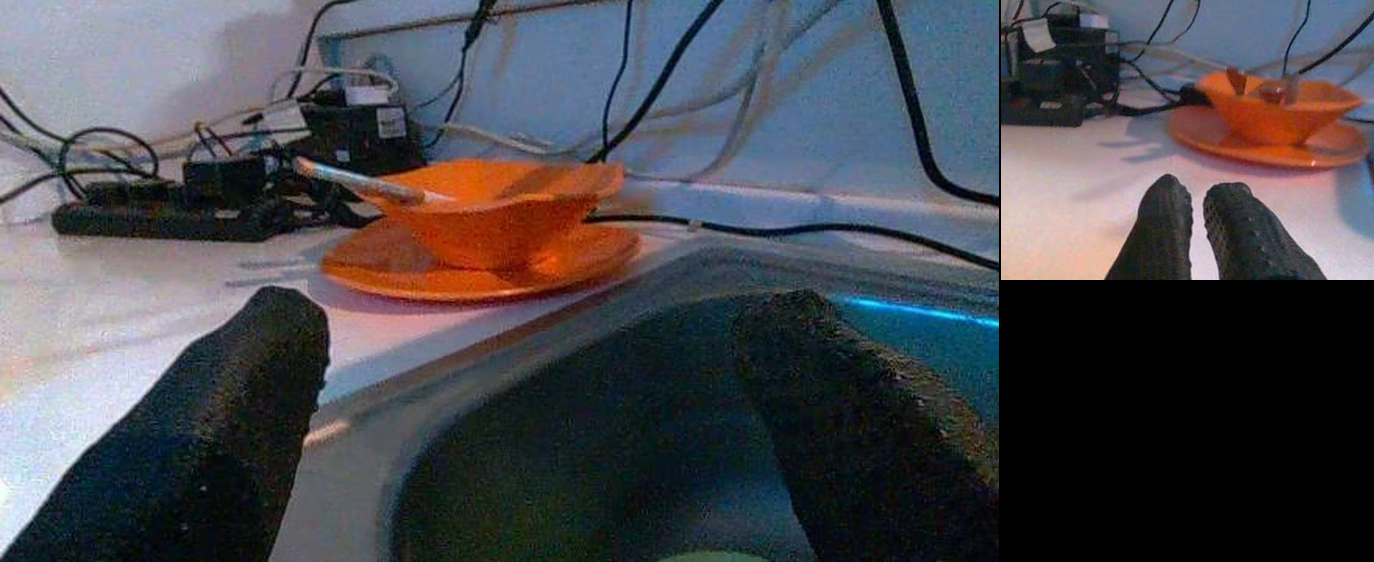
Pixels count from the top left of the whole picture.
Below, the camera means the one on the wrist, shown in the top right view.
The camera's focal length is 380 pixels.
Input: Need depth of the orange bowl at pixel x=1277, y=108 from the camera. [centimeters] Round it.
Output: Around 36 cm.
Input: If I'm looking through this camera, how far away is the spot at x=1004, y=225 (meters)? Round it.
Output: Somewhere near 0.25 m.
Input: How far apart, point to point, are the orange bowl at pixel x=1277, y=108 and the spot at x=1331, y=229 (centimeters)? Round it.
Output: Roughly 14 cm in a straight line.
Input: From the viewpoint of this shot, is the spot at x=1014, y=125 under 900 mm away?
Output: Yes
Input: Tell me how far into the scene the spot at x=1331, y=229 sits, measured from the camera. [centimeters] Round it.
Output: About 26 cm.
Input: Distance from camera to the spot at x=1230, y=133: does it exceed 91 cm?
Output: No
